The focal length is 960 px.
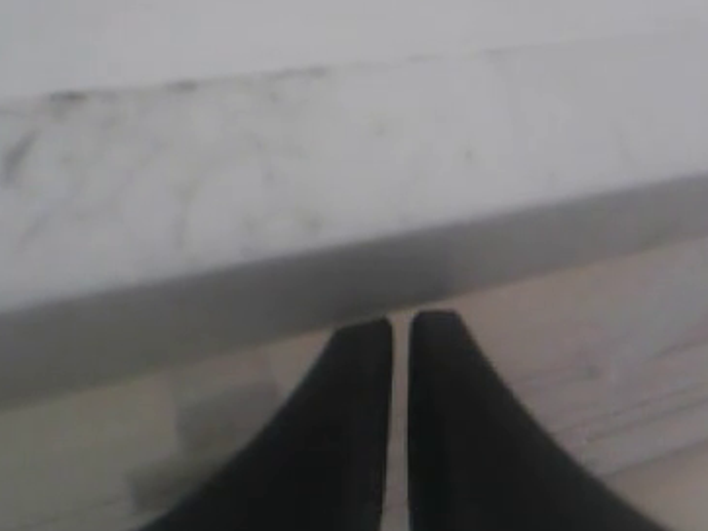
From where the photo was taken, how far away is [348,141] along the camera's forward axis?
63 mm

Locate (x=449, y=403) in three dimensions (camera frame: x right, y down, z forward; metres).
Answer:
(0.009, 0.013, 0.093)

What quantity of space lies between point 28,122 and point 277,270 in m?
0.017

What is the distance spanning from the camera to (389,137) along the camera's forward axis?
0.064m

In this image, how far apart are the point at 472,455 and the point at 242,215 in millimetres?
36

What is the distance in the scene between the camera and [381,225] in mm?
61

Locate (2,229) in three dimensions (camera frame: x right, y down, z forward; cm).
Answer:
(-1.9, -0.2, 5.4)

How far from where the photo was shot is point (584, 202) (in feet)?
0.223

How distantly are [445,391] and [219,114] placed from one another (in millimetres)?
44

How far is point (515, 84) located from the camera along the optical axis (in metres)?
0.070

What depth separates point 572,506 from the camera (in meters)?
0.075

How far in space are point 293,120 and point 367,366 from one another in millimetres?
44

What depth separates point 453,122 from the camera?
2.60 inches

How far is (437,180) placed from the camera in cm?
6.3

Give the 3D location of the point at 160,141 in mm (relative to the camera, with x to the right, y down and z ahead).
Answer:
(-12, -8, 59)

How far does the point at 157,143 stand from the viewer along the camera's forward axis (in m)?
0.059
